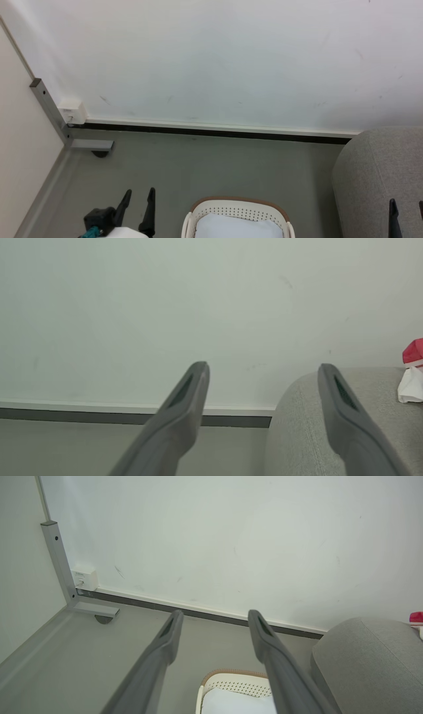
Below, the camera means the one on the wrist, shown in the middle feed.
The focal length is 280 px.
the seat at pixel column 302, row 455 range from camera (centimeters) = 32.6
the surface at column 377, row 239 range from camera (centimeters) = 53.7
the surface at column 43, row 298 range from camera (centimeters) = 72.0
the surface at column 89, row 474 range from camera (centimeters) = 71.8
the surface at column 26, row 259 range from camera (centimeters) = 68.1
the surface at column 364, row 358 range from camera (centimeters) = 67.0
